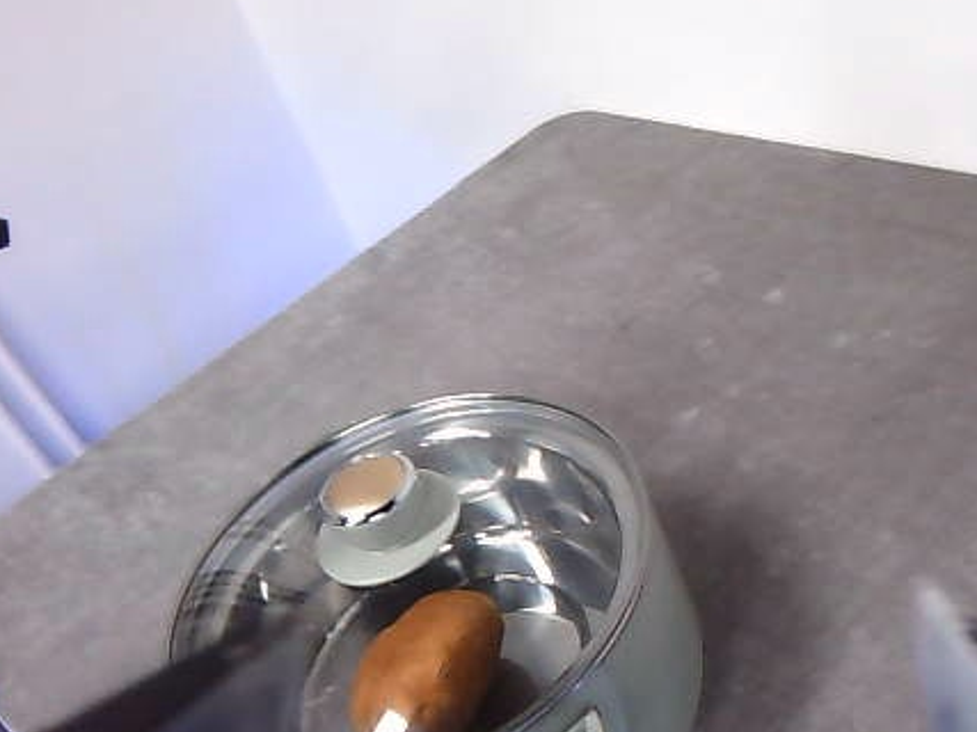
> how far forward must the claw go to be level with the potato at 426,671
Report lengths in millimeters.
Approx. 303 millimeters
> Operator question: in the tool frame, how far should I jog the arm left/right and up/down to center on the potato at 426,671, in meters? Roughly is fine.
0.09 meters to the left, then 0.21 meters down
